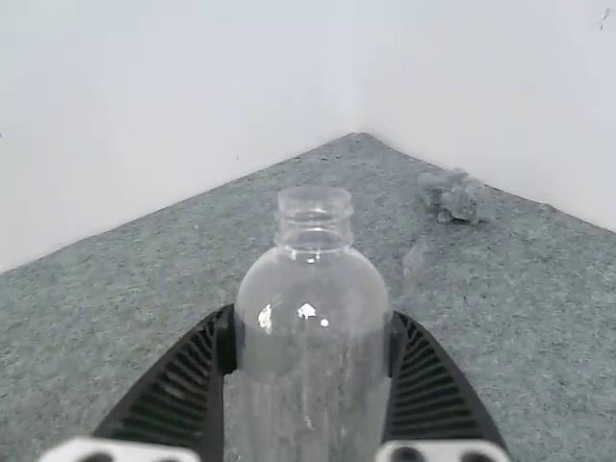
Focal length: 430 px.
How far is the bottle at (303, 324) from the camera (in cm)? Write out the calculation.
Physical size ≈ 4.3 cm
Edge pixels: (235, 324), (390, 324)
Size in the image = 390 - 235 = 155 px
Distance from the camera = focal length * physical size / size in the image = 430 * 4.3 / 155 = 11.9 cm
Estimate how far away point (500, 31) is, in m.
0.411
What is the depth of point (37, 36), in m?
0.373
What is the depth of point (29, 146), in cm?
40.4
